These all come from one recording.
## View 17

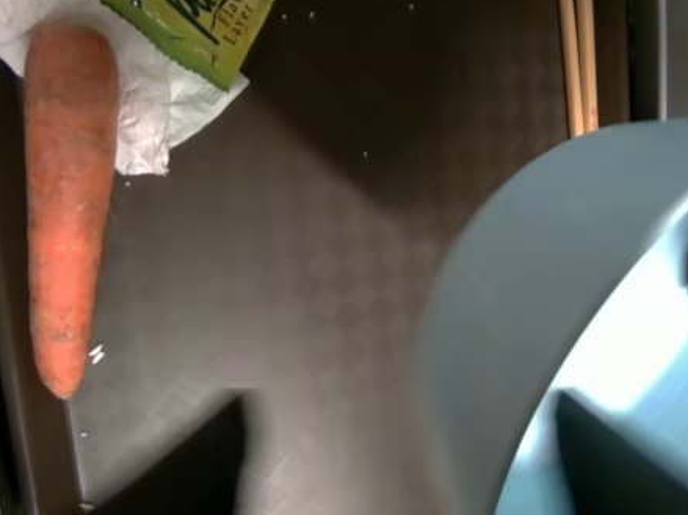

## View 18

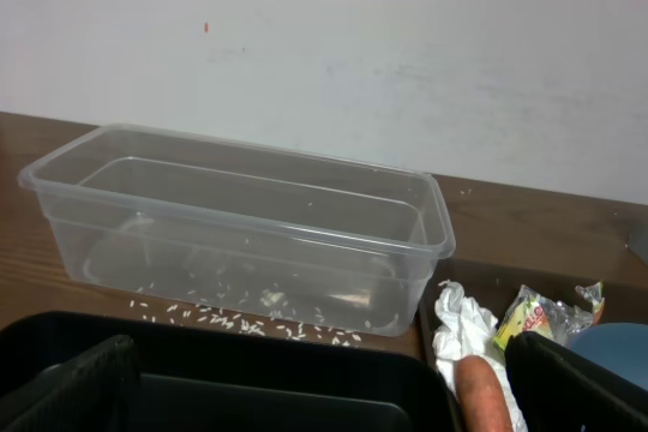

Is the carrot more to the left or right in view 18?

right

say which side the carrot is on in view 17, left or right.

left

